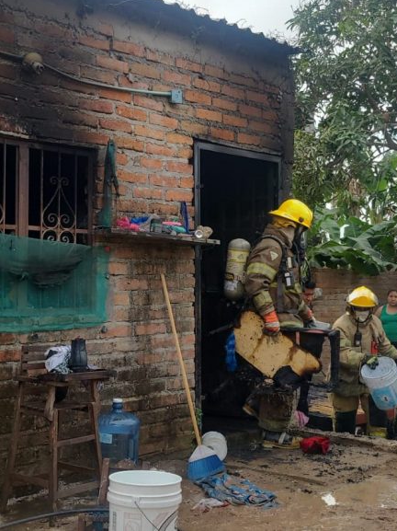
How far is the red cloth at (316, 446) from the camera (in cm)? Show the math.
Edges: (299, 444), (330, 445)
Actual size: about 28.0 cm
Size in pixels = sqrt((330 - 299)^2 + (445 - 444)^2) = 31 px
Focal length: about 670 px
Depth = focal length * actual size / size in pixels = 670 * 28.0 / 31 = 605.2 cm
